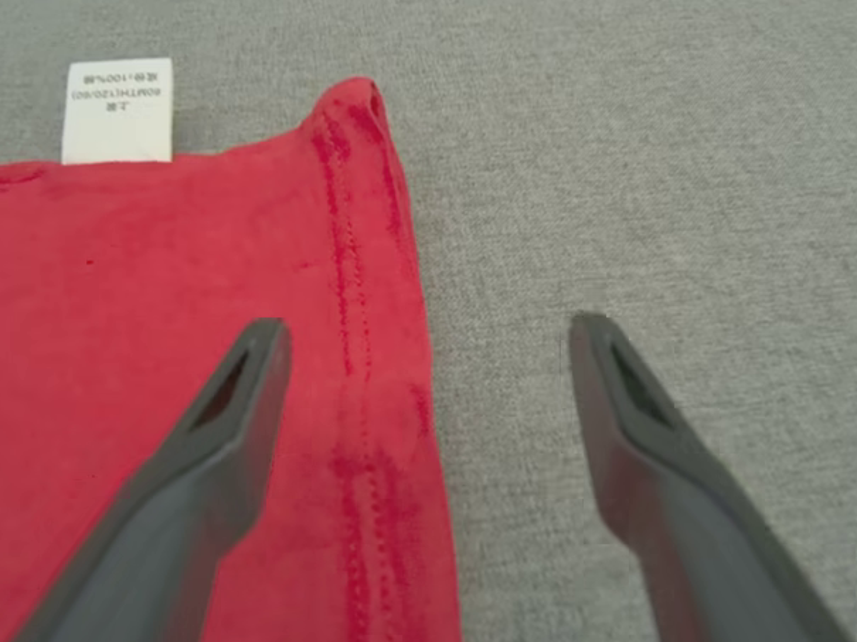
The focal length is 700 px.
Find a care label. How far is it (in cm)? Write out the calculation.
Position in the image: (119, 111)
Edge pixels: (64, 110), (173, 110)
Size in the image = 173 - 64 = 109 px
Real size: about 2.7 cm
Distance = focal length * real size / size in the image = 700 * 2.7 / 109 = 17.3 cm
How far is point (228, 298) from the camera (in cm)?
15.0
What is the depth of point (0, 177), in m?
0.17
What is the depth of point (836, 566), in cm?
11.8
